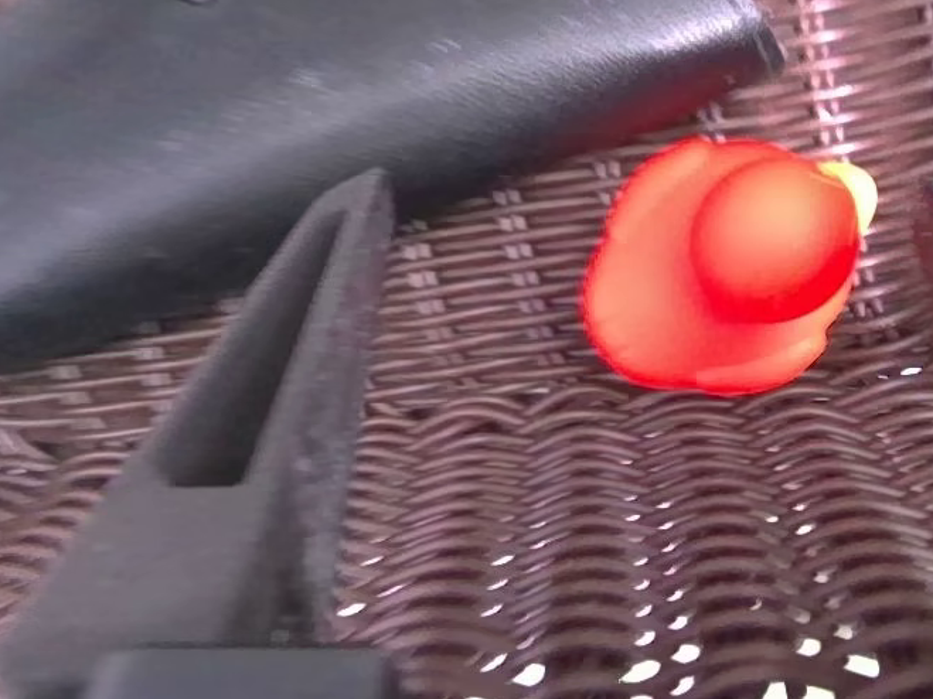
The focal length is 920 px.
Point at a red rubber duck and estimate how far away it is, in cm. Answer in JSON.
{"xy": [725, 258], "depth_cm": 14.6}
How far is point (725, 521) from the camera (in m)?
0.144
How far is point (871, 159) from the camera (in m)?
0.187
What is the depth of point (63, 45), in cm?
16.6
